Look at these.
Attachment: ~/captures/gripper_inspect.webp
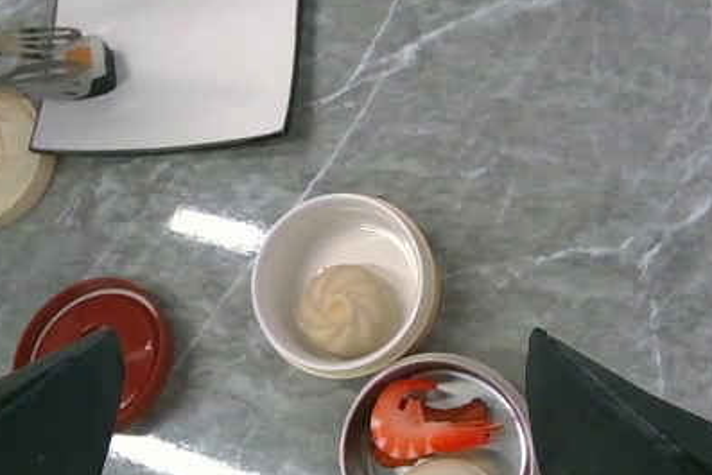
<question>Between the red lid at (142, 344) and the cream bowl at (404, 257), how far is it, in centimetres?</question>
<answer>19.5</answer>
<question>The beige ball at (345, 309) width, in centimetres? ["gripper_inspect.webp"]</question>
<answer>6.2</answer>
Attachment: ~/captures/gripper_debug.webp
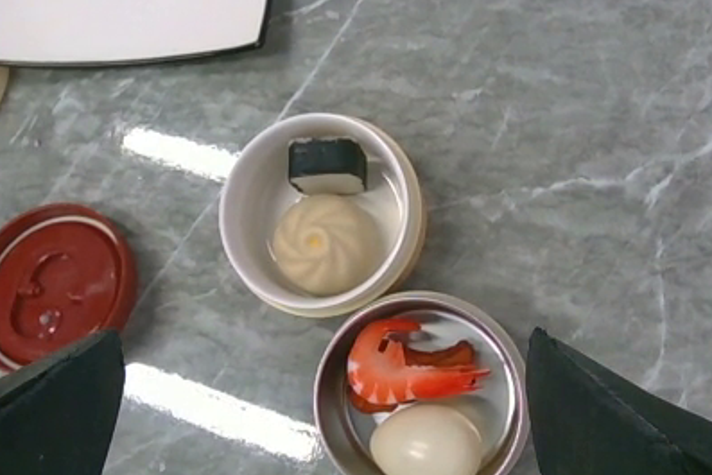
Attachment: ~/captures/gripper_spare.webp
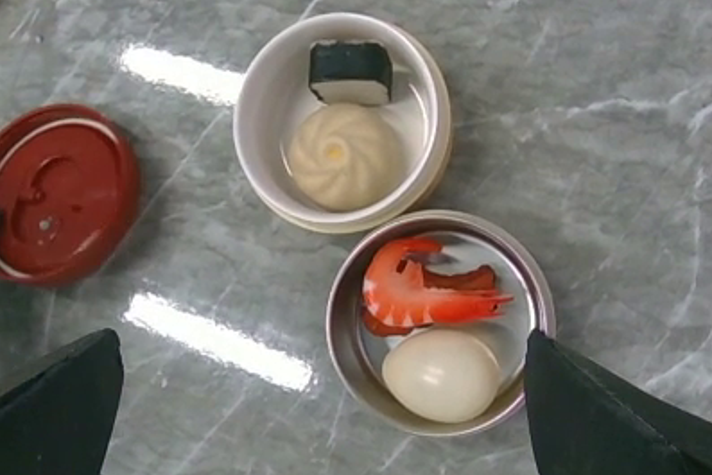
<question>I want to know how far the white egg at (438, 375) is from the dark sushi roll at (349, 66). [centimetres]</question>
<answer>16.4</answer>
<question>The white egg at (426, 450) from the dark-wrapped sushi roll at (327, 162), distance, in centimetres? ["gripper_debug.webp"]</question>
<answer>16.4</answer>
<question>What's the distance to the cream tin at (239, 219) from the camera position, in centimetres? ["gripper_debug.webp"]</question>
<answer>41.4</answer>
